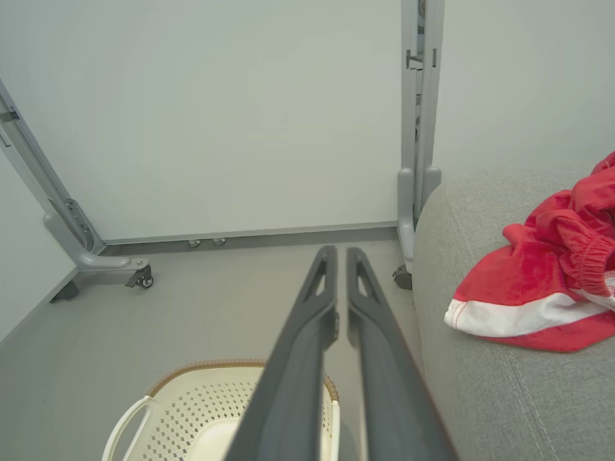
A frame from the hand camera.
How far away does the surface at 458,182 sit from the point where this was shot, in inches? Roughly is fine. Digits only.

20

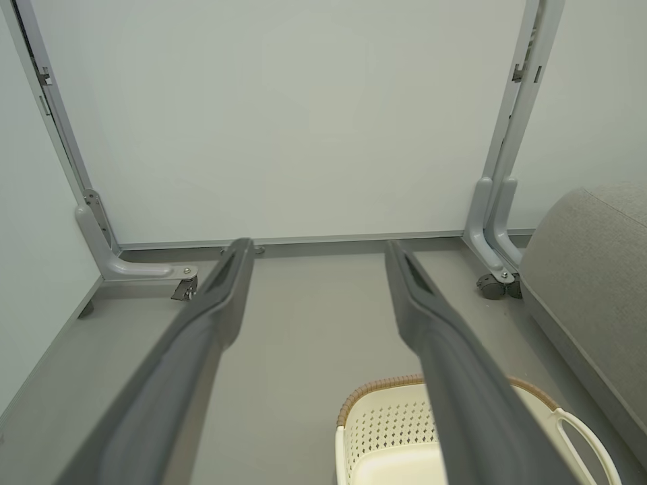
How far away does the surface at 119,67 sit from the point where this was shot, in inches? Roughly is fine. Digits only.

26

